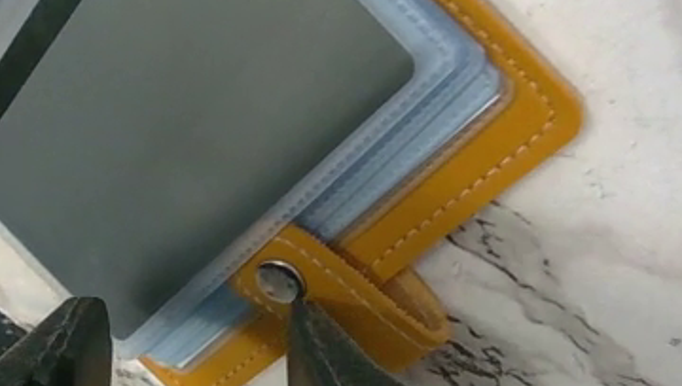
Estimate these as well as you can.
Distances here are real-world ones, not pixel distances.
Compute the norm of the vector from the spot at (16,21) to the spot at (262,50). 4.8cm.
Compute the norm of the vector from the spot at (228,4) to the spot at (546,63). 4.9cm.
Compute the norm of the vector from the spot at (432,239) to the spot at (556,273). 2.1cm.
From the camera, how far is the spot at (546,63)? 13.0cm.
What depth would a depth sensor at the camera report for the spot at (432,239)? 14.3cm.
